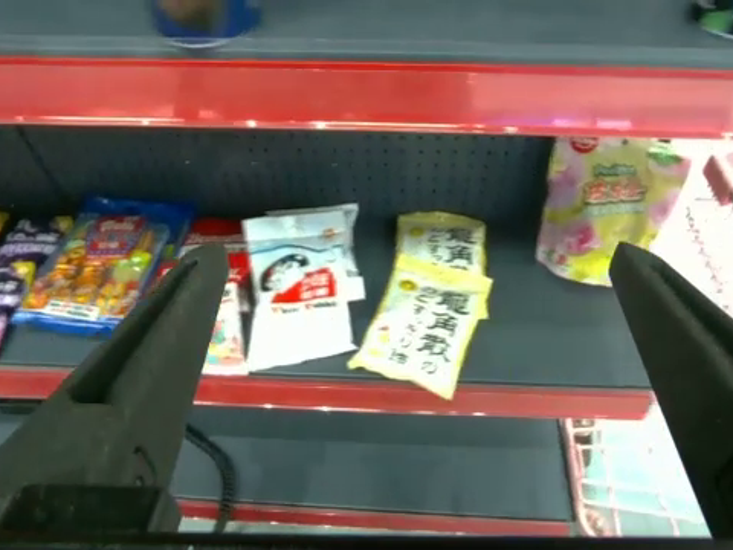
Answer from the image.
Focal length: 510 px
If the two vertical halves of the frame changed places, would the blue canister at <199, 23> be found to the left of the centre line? no
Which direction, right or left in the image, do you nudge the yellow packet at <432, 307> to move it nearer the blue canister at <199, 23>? left
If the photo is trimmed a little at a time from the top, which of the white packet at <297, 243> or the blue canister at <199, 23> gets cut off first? the blue canister
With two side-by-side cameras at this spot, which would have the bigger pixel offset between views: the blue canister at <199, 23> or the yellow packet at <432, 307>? the blue canister
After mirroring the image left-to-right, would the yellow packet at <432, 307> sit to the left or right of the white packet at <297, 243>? left
